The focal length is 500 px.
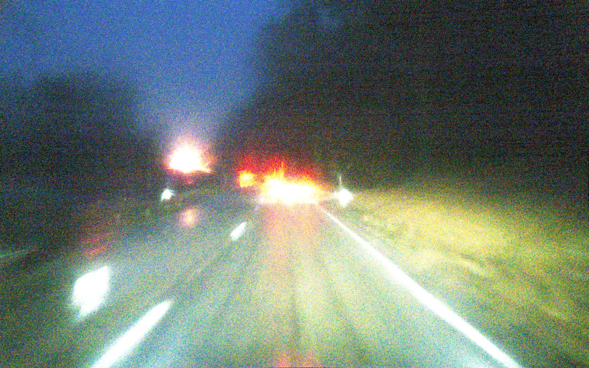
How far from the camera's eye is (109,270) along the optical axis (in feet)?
20.6

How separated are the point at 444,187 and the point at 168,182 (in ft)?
48.1

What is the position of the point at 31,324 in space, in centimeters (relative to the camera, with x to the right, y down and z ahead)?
(-219, 111, 404)

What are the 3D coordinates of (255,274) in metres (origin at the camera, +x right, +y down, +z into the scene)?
(-0.74, 1.49, 8.28)

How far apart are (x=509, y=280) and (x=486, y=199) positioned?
19.2ft

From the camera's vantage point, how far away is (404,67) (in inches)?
962

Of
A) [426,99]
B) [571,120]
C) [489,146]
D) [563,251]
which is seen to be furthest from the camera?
[426,99]

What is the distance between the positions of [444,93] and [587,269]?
638 inches

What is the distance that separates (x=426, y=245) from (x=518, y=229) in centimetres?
212

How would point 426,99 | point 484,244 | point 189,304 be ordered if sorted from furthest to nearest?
point 426,99 → point 484,244 → point 189,304

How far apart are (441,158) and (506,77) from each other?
5899 millimetres

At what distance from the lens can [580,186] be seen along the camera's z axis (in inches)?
383

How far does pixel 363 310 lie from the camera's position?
234 inches

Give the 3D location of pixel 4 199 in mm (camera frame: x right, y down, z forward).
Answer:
(-2883, 174, 4844)

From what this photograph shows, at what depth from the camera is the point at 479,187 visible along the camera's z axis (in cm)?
1461

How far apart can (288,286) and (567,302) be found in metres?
3.74

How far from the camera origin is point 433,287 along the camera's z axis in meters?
7.24

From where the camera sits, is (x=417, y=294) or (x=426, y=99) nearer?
(x=417, y=294)

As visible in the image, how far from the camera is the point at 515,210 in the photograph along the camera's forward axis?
10311 millimetres

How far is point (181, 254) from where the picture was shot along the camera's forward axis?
9787 mm

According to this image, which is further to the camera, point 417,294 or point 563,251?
point 563,251

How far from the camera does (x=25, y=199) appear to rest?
4849 mm

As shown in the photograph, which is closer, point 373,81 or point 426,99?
point 426,99
